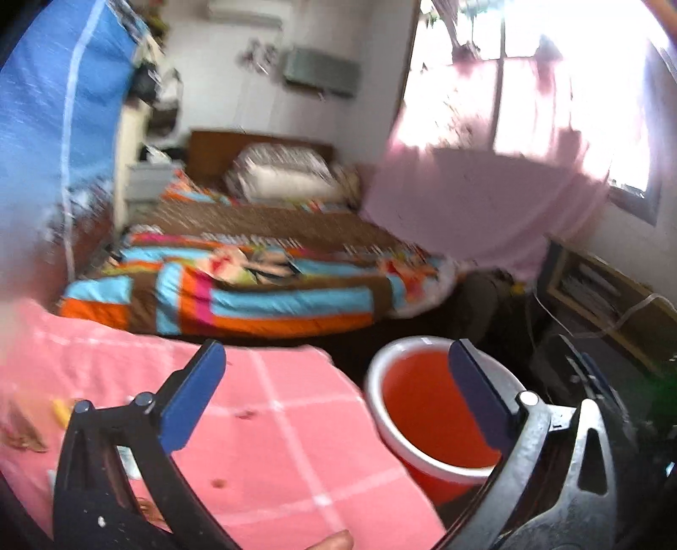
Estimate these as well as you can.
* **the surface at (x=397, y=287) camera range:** 71.9 cm
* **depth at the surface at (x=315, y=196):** 197.0 cm
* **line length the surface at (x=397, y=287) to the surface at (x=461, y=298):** 26.7 cm
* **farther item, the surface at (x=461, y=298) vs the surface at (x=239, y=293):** The surface at (x=461, y=298)
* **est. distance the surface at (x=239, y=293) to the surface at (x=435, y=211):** 116.6 cm
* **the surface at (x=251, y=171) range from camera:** 171.3 cm
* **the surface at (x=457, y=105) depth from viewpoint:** 116.0 cm
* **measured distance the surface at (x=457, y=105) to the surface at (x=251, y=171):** 143.8 cm
